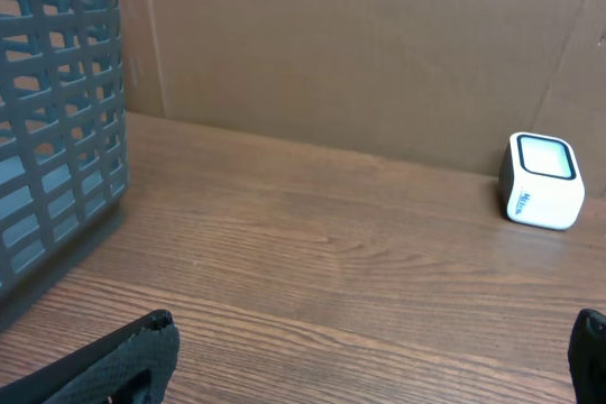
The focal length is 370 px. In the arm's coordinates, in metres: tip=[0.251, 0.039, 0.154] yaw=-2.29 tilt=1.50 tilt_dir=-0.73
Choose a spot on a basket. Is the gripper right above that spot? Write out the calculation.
Basket: pixel (52, 134)
Spot straight below the gripper: below the image
Error right in the image: about -0.211 m
Error up in the image: about 0.177 m
Image right, in the arm's axes = (cos(yaw), sin(yaw)) = (cos(-2.29), sin(-2.29)) = (-0.659, -0.752)
Image up, in the arm's axes = (-sin(yaw), cos(yaw)) = (0.752, -0.659)
Move = error right * image right + error up * image up = -0.211 * (-0.659, -0.752) + 0.177 * (0.752, -0.659) = (0.272, 0.042) m
Target = tip + move = (0.251, 0.039) + (0.272, 0.042) = (0.523, 0.081) m
Distance to move = sqrt(0.272^2 + 0.042^2) = 0.275 m
Lined up (within 0.02 m)? 0.275 >= 0.02, so no
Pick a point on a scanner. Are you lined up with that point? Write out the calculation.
Scanner: pixel (543, 183)
Spot straight below the gripper: below the image
Error right in the image: about 0.251 m
Error up in the image: about 0.343 m
Image right, in the arm's axes = (cos(yaw), sin(yaw)) = (cos(-2.29), sin(-2.29)) = (-0.659, -0.752)
Image up, in the arm's axes = (-sin(yaw), cos(yaw)) = (0.752, -0.659)
Move = error right * image right + error up * image up = 0.251 * (-0.659, -0.752) + 0.343 * (0.752, -0.659) = (0.093, -0.415) m
Target = tip + move = (0.251, 0.039) + (0.093, -0.415) = (0.344, -0.376) m
Distance to move = sqrt(0.093^2 + (-0.415)^2) = 0.425 m
Lined up (within 0.02 m)? 0.425 >= 0.02, so no
